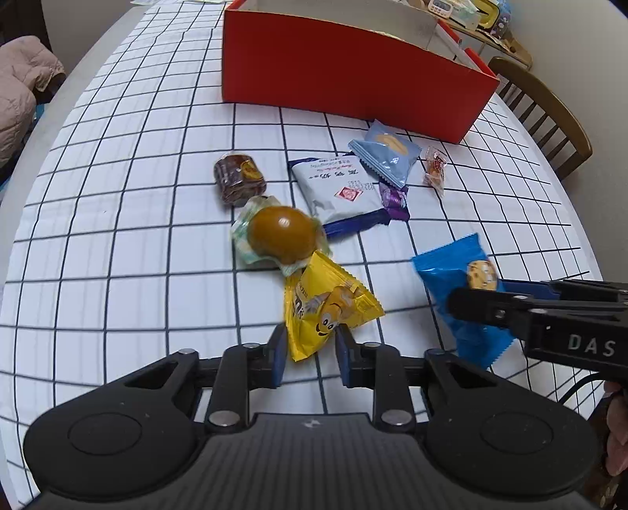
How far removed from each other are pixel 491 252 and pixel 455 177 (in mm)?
93

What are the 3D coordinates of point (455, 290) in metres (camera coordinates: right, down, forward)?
(0.083, 0.017, 0.154)

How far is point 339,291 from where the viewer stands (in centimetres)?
15.1

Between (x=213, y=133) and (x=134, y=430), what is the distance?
0.261 meters

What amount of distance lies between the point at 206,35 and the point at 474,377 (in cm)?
52.9

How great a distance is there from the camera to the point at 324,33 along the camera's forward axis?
0.646ft

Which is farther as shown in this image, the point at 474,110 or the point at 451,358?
the point at 474,110

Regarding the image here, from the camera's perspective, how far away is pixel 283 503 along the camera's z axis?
3.7 cm

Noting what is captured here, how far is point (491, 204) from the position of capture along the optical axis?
11.11 inches

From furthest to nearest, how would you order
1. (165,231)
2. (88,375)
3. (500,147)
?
(500,147) > (165,231) > (88,375)

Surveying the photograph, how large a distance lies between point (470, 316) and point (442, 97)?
23.5 cm

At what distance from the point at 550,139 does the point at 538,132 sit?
52mm

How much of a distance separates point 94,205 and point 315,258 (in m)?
0.192

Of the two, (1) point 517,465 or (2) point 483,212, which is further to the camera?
(2) point 483,212

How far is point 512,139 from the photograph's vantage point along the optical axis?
371 mm

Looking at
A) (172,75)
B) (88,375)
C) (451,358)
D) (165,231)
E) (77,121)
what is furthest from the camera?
(172,75)

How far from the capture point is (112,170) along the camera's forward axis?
21.1cm

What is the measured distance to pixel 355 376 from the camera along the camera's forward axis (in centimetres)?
10.2

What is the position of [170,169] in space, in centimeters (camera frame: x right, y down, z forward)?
(-12.1, -7.9, 22.2)

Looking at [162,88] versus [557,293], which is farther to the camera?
[162,88]

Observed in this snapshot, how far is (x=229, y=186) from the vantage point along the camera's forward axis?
198mm

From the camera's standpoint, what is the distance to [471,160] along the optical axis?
0.310 meters

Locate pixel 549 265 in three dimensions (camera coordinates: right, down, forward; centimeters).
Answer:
(28.6, 0.4, 26.7)
